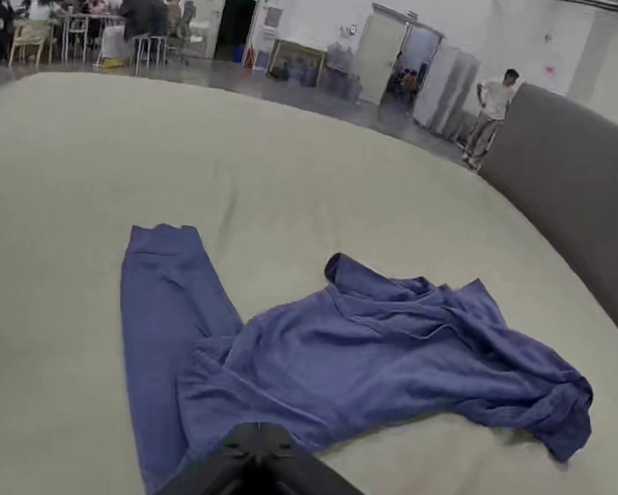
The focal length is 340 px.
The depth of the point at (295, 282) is 38.7 centimeters.
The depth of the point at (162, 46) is 431.5 centimeters.
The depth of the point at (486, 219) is 89.9 centimeters.
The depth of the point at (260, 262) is 39.4 centimeters.
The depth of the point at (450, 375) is 32.0 centimeters.
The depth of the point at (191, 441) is 20.0 centimeters.
